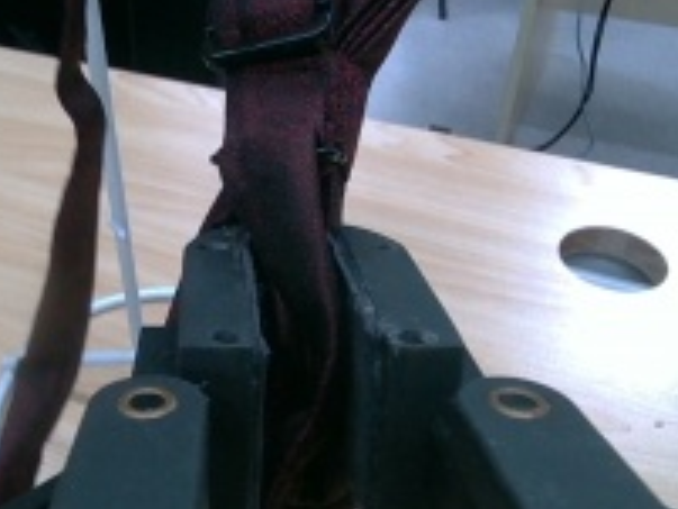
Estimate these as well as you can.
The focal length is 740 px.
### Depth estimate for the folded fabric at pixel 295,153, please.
0.09 meters

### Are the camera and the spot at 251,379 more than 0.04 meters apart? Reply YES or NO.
YES

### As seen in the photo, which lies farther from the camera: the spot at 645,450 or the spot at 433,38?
the spot at 433,38

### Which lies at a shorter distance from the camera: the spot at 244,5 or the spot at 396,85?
the spot at 244,5

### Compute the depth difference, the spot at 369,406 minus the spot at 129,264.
-0.18 meters

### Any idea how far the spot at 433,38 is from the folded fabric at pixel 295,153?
2.19 meters

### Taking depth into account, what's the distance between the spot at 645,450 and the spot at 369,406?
0.25 meters

